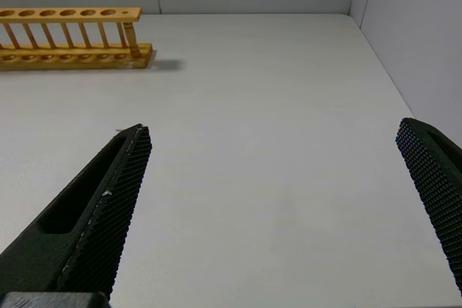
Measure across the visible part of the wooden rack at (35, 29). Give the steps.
Actual span ≈ 9.3 cm
Edge pixels: (35, 8), (35, 69)
Apparent span = 69 - 8 = 61 px
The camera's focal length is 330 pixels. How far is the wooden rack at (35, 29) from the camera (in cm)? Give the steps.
Distance from the camera = focal length × actual span / apparent span = 330 × 9.3 / 61 = 50.3 cm
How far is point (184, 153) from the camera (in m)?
0.393
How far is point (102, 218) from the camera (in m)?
0.079
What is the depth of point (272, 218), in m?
0.324
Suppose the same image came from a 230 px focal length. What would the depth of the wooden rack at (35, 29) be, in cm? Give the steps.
Distance from the camera = focal length × actual span / apparent span = 230 × 9.3 / 61 = 35.1 cm
